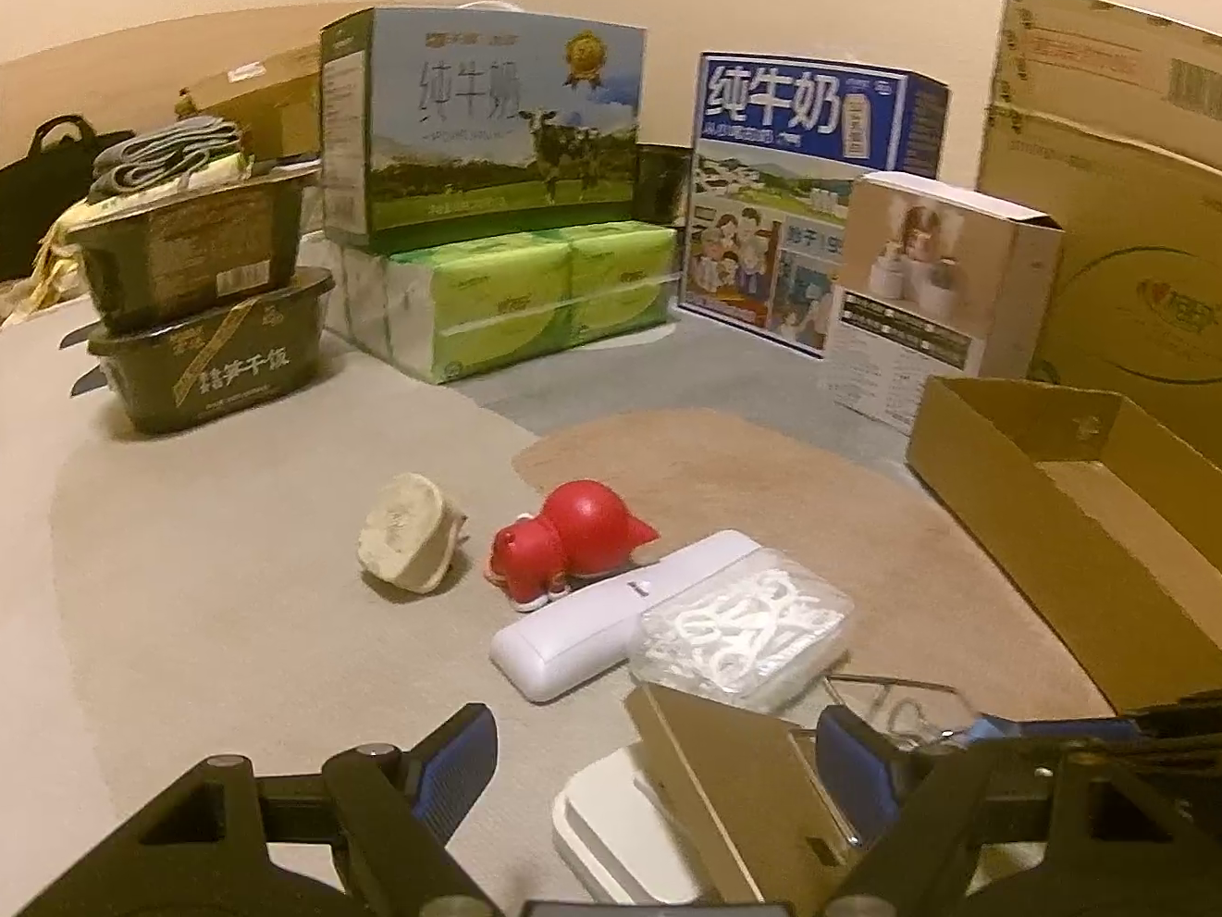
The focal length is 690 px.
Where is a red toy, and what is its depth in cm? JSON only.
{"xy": [582, 532], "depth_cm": 29.7}
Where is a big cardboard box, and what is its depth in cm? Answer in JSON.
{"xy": [1173, 180], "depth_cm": 35.7}
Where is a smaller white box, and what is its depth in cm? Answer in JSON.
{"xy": [946, 273], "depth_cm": 41.2}
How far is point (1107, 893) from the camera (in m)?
0.054
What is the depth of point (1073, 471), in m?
0.462
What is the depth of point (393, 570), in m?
0.285
